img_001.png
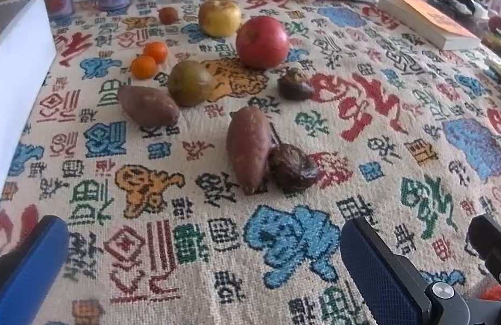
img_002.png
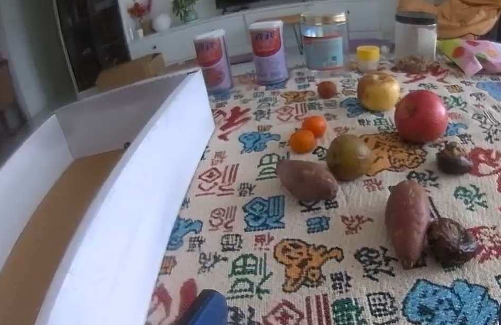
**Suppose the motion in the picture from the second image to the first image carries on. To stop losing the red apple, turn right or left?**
Left.

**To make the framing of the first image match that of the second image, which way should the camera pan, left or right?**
Left.

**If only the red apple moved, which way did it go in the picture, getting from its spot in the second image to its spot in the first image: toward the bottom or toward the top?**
Toward the top.

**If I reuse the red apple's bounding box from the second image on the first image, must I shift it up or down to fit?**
Up.

